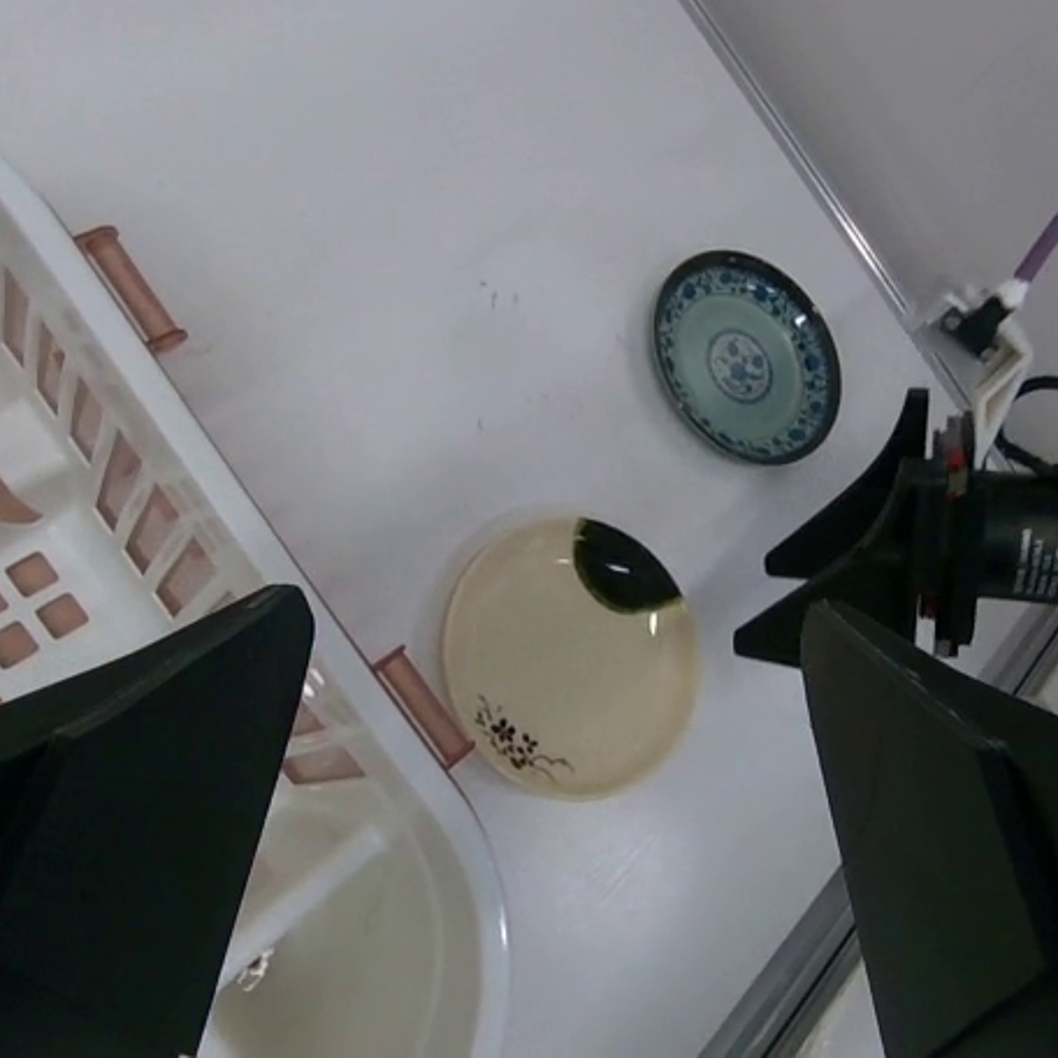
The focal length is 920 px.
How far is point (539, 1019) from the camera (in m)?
0.451
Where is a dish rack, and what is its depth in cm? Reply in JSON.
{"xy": [47, 518], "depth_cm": 38.9}
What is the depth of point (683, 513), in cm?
56.6
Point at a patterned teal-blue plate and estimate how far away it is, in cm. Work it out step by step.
Position in the image: (743, 349)
Opposite edges: (668, 278), (825, 435)
Size in the image = √((825 − 668)² + (435 − 278)²) = 222 px
Actual size ≈ 15.0 cm
Distance = focal length × actual size / size in the image = 920 × 15.0 / 222 = 62.2 cm
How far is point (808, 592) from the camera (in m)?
0.389
